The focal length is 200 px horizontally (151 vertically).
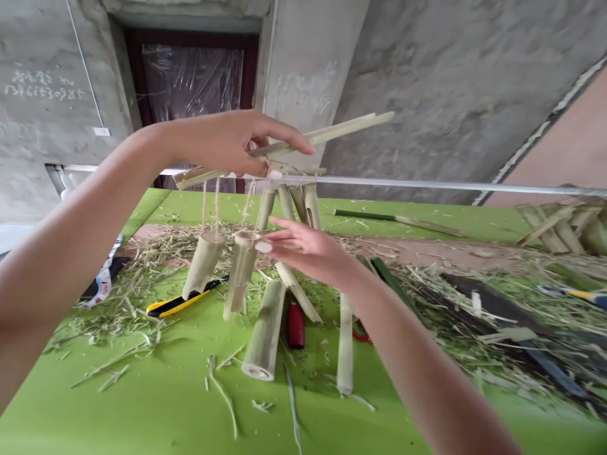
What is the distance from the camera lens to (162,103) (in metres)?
1.419

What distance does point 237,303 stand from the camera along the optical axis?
345 millimetres

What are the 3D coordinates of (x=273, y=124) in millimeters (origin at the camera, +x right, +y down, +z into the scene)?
(-25, -114, 167)

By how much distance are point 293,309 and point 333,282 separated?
0.228 meters

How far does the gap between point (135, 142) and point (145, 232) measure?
0.642 m

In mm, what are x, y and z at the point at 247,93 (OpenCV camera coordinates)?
(-451, -1486, 1612)

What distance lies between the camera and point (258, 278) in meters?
0.477

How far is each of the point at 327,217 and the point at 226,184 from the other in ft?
4.642

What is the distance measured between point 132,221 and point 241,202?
0.531 m

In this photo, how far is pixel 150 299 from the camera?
335mm

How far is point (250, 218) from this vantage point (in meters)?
0.804

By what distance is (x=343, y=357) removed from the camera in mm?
330

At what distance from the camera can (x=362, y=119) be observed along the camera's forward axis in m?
0.256

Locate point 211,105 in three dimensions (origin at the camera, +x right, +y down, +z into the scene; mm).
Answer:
(-760, -1392, 1557)

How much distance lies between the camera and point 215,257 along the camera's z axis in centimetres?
25.8

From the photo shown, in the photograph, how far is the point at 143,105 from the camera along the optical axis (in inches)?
53.47

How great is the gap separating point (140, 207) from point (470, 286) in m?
1.206
